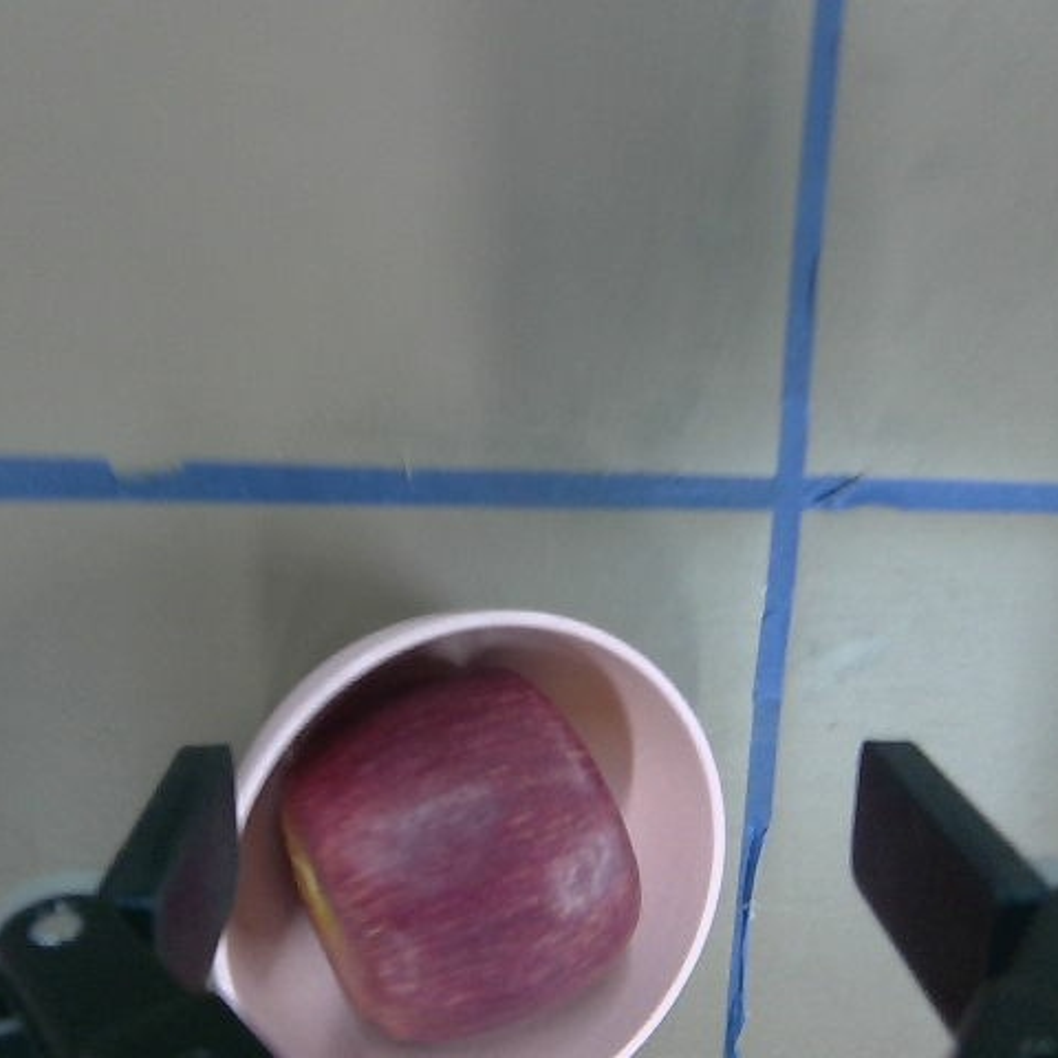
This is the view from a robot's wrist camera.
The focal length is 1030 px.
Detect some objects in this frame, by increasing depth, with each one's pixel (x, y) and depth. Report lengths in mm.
- red apple: [463, 862], 223 mm
- pink bowl: [657, 763], 257 mm

